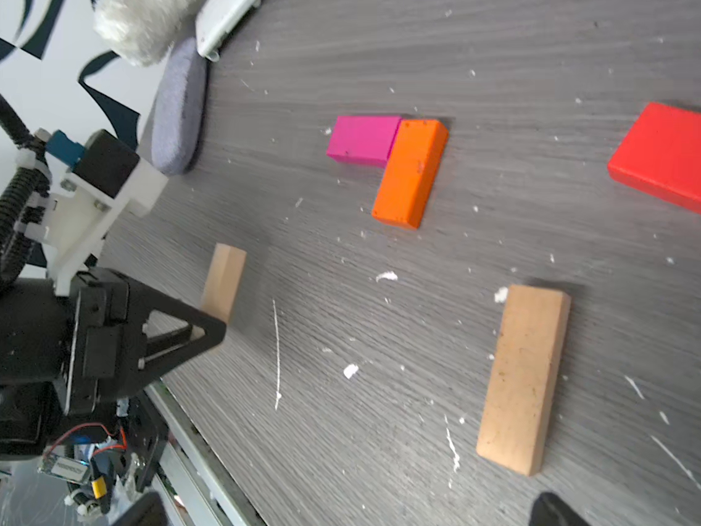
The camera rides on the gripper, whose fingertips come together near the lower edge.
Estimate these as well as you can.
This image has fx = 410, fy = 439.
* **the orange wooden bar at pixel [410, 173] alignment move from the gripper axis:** right 30 millimetres, up 27 millimetres
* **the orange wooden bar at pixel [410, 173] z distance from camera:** 248 millimetres
